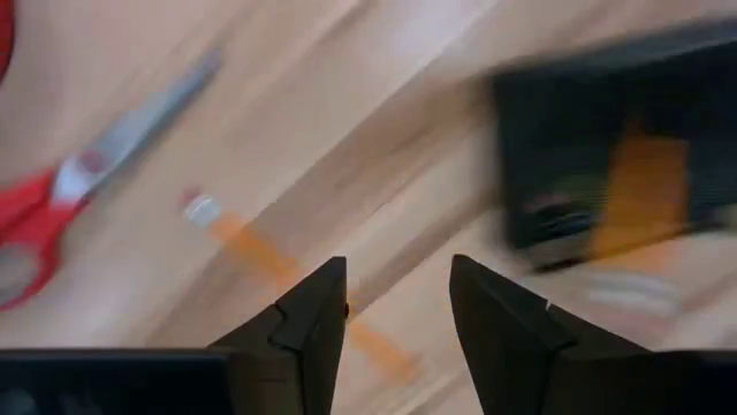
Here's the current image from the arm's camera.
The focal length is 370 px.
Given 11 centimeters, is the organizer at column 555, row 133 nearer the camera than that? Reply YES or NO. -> NO
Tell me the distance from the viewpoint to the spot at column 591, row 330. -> Roughly 6.5 centimeters
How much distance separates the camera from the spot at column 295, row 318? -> Roughly 6.7 centimeters
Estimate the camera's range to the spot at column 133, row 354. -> Roughly 3.4 centimeters
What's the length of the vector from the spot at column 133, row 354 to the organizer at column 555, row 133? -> Roughly 21.5 centimeters
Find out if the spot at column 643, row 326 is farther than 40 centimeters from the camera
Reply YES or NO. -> NO
